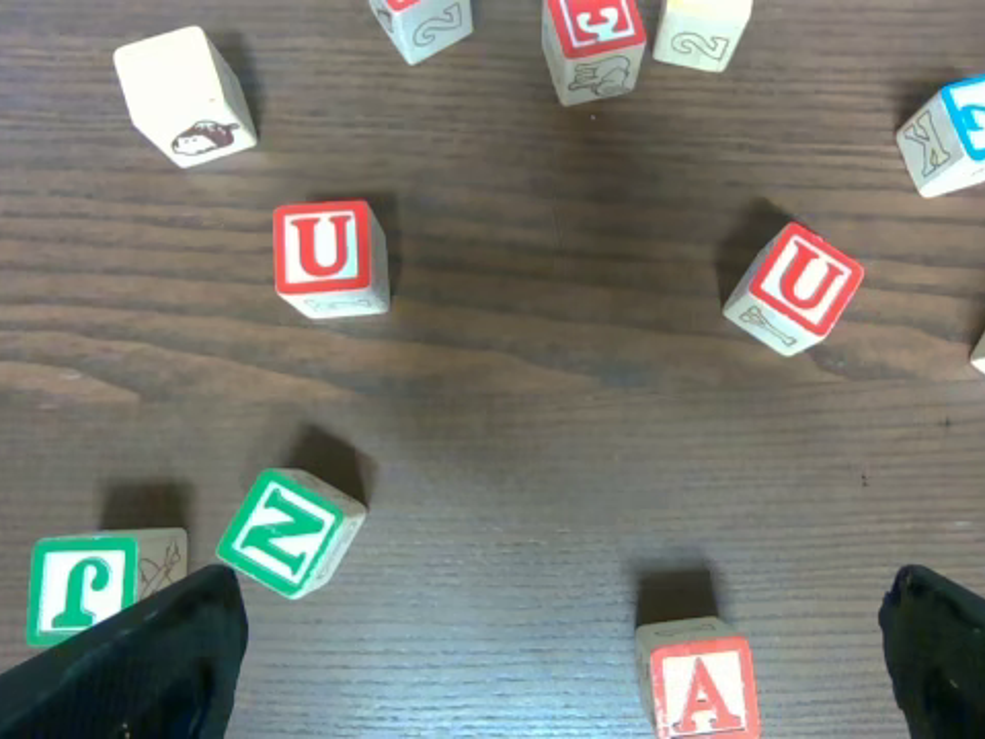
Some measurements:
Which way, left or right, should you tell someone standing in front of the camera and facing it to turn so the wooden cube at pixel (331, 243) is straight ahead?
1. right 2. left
1.
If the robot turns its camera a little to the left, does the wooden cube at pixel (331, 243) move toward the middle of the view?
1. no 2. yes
2.
